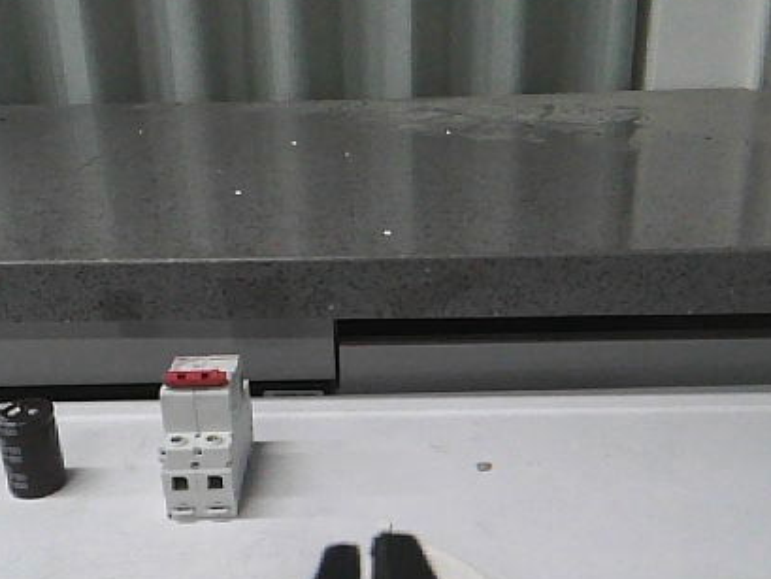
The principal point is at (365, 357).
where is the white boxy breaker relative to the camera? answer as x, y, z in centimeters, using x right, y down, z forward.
(-7.9, 4.0, 46.2)
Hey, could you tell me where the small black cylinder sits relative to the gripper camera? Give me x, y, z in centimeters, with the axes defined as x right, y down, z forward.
(-17.5, 4.8, 48.7)
